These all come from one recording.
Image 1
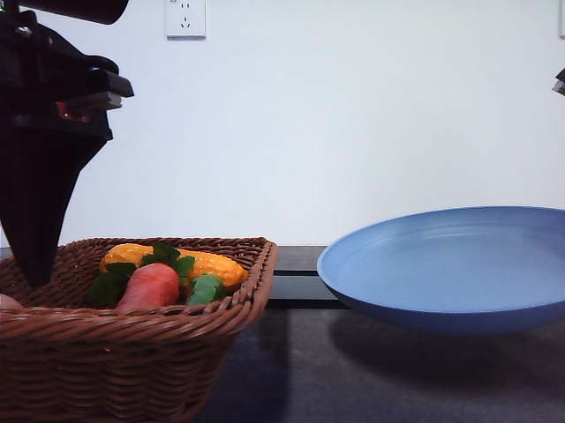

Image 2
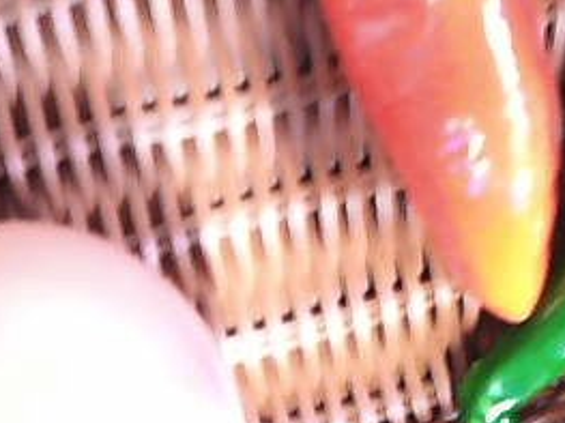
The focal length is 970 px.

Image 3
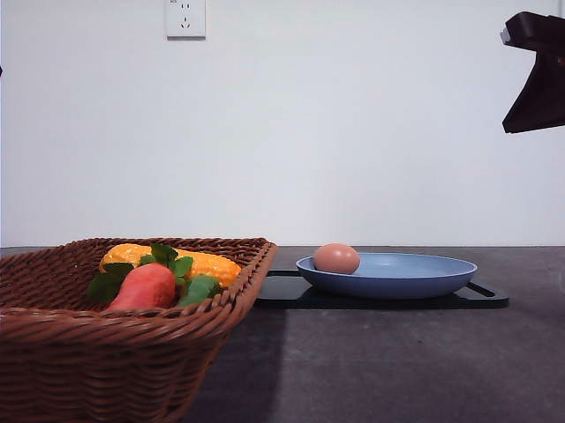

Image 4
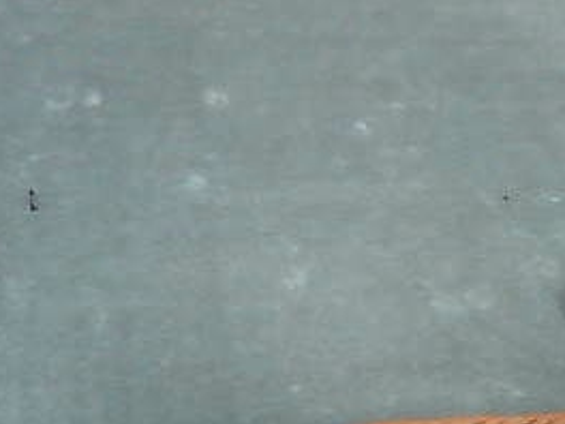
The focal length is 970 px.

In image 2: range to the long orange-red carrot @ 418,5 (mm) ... 146
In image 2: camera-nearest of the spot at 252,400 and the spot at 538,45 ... spot at 538,45
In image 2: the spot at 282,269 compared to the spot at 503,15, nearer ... spot at 503,15
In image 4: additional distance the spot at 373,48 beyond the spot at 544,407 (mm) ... 212
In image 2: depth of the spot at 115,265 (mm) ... 149
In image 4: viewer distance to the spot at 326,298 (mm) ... 454
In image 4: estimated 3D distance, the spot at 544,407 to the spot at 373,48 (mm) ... 288
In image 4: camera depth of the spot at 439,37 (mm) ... 642
